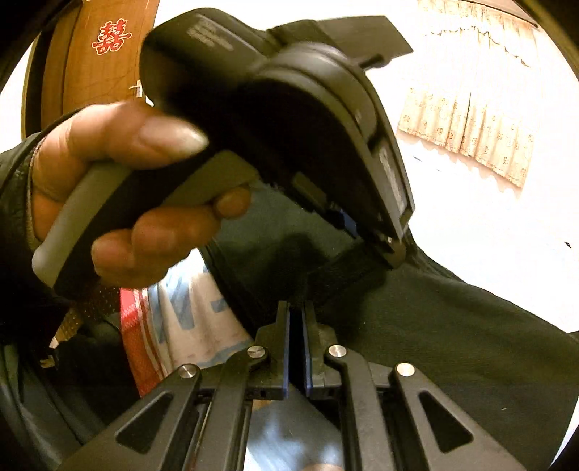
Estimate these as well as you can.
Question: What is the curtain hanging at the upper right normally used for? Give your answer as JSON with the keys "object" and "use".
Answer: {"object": "curtain", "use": "covering a window to block light and give privacy"}

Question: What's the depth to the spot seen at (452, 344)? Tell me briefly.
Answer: 4.5 inches from the camera.

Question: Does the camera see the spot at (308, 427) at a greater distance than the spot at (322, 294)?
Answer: no

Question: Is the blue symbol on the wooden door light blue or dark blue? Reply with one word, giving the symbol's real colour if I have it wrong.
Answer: Red

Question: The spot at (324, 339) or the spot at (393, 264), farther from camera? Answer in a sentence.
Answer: The spot at (393, 264), it's more distant.

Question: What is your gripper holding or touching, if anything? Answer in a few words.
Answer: Black fabric

